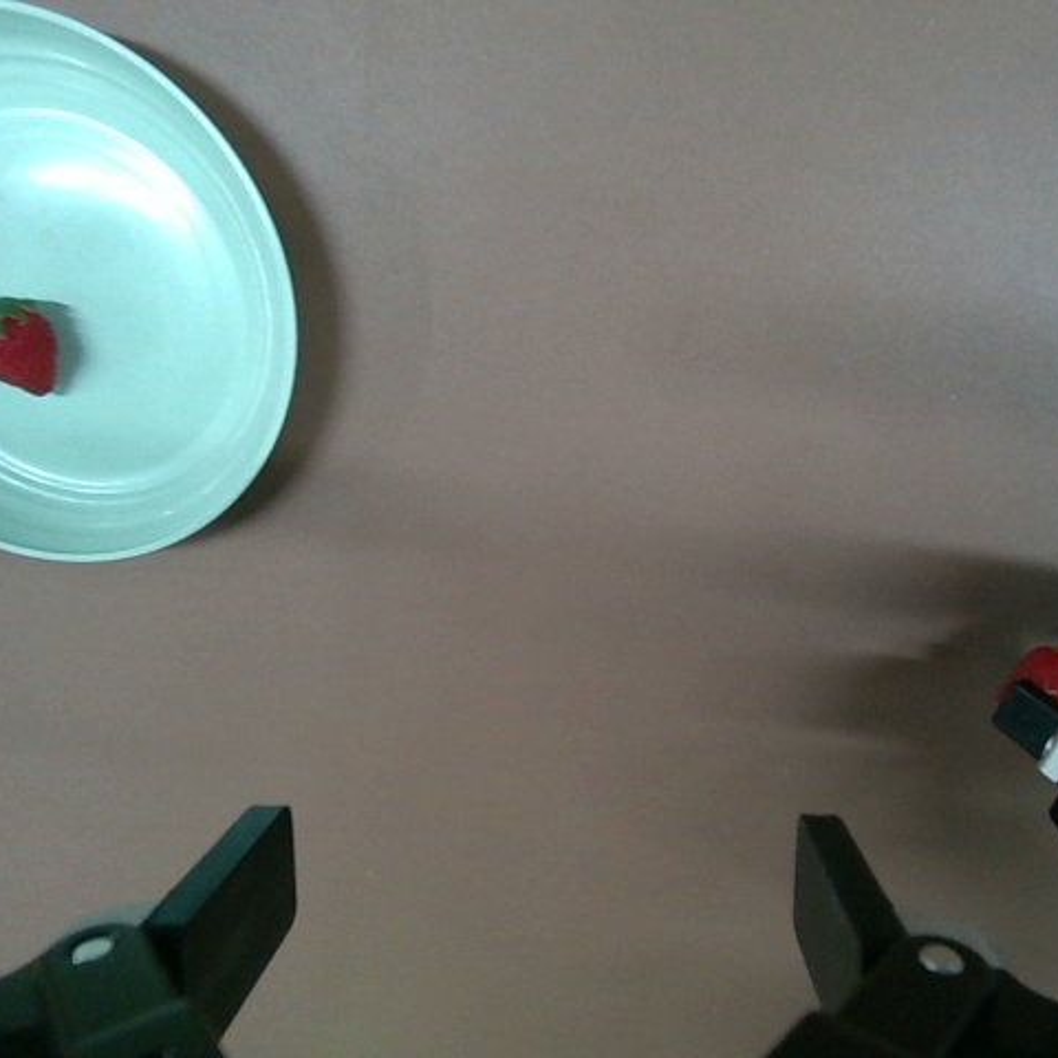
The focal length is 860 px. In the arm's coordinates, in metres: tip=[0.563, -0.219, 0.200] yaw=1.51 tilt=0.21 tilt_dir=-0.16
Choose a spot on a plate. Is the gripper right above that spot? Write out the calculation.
Plate: pixel (60, 181)
Spot straight below the gripper: (584, 544)
Gap right in the picture ≈ -0.191 m
Gap up in the picture ≈ 0.146 m
Picture right, in the arm's axes = (cos(yaw), sin(yaw)) = (cos(1.51), sin(1.51)) = (0.061, 0.998)
Picture up, in the arm's axes = (-sin(yaw), cos(yaw)) = (-0.998, 0.061)
Move = gap right × picture right + gap up × picture up = -0.191 × (0.061, 0.998) + 0.146 × (-0.998, 0.061) = (-0.157, -0.182) m
Goal = tip + move = (0.563, -0.219) + (-0.157, -0.182) = (0.406, -0.401) m
Distance to move = √((-0.157)² + (-0.182)²) = 0.240 m
Lined up (within 0.02 m)? 0.240 ≥ 0.02, so no
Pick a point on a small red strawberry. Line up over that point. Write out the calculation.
Small red strawberry: pixel (7, 336)
Spot straight below the gripper: (584, 544)
Gap right in the picture ≈ -0.208 m
Gap up in the picture ≈ 0.092 m
Picture right, in the arm's axes = (cos(yaw), sin(yaw)) = (cos(1.51), sin(1.51)) = (0.061, 0.998)
Picture up, in the arm's axes = (-sin(yaw), cos(yaw)) = (-0.998, 0.061)
Move = gap right × picture right + gap up × picture up = -0.208 × (0.061, 0.998) + 0.092 × (-0.998, 0.061) = (-0.105, -0.202) m
Goal = tip + move = (0.563, -0.219) + (-0.105, -0.202) = (0.458, -0.421) m
Distance to move = √((-0.105)² + (-0.202)²) = 0.228 m
Lined up already (within 0.02 m)? 0.228 ≥ 0.02, so no
